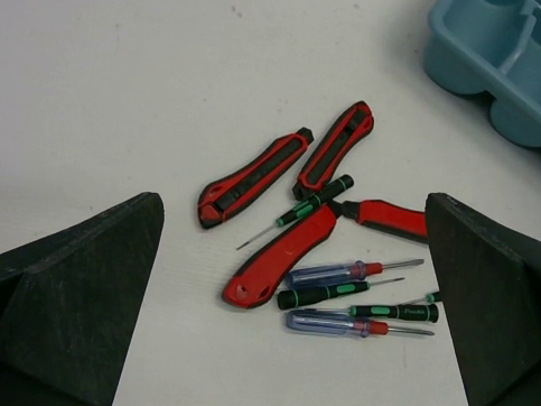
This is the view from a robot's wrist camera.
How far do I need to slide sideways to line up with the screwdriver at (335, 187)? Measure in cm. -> right: 3 centimetres
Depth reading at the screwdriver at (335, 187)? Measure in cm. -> 47 centimetres
